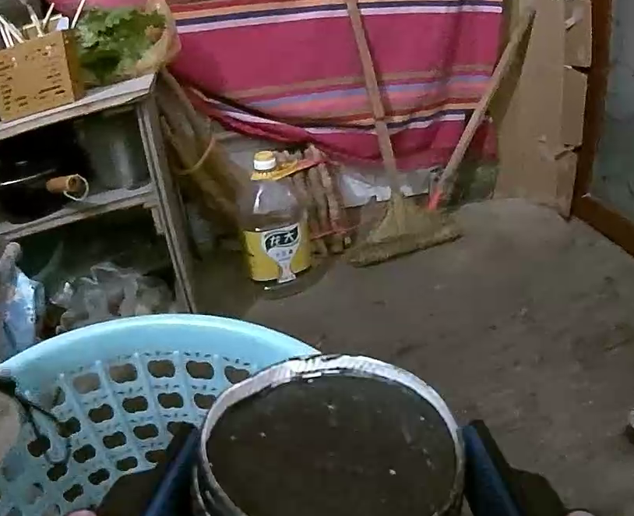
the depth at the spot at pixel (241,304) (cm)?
The depth is 111.3 centimetres.
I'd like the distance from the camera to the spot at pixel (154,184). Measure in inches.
Looks like 31.3 inches.
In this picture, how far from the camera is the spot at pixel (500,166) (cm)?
Looks like 148.1 centimetres.
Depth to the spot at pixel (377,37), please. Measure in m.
Somewhere near 1.200 metres.
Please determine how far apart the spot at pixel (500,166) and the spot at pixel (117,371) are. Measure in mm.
About 1468 millimetres apart.
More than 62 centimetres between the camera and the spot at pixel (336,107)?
Yes.
